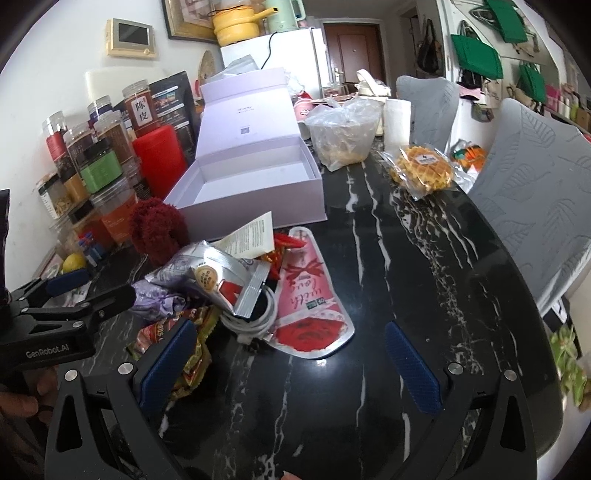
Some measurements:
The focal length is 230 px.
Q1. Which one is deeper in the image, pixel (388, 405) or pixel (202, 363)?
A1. Pixel (202, 363)

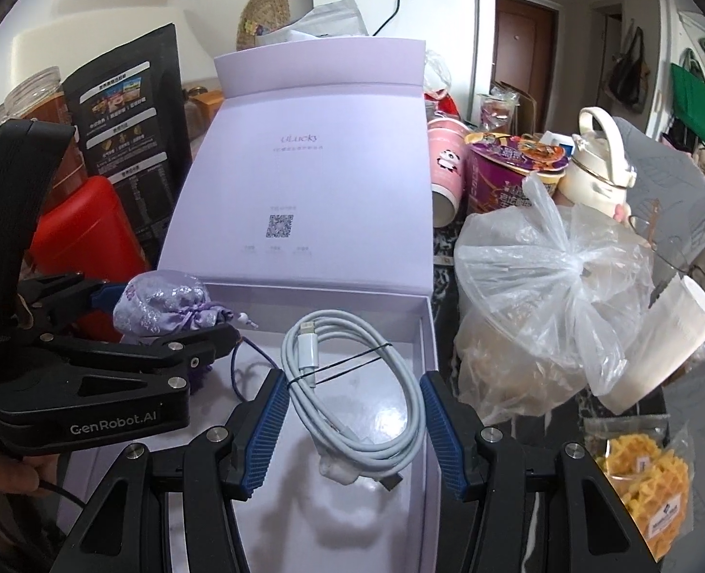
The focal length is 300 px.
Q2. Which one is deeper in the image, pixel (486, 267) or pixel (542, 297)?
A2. Pixel (486, 267)

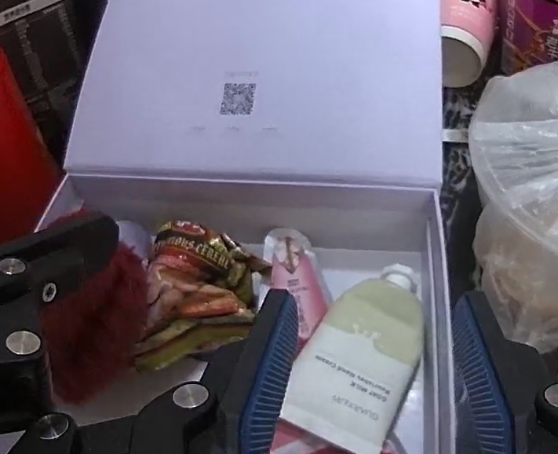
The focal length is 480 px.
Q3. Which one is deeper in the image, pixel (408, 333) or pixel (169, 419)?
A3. Pixel (408, 333)

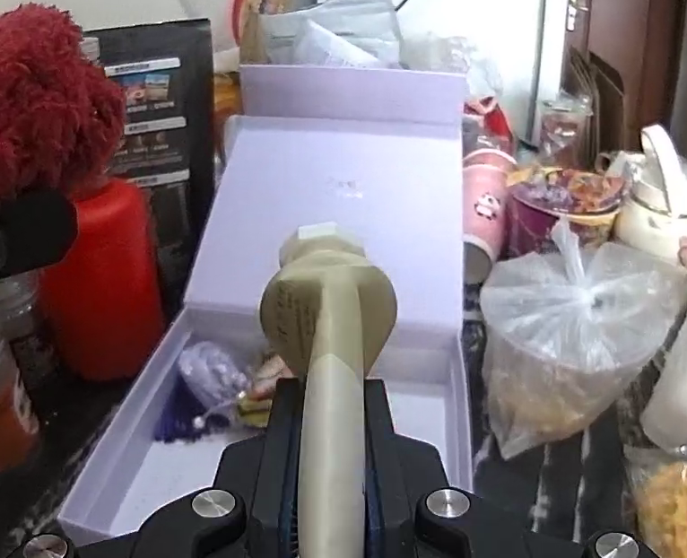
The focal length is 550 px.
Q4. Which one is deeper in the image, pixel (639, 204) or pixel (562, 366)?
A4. Pixel (639, 204)

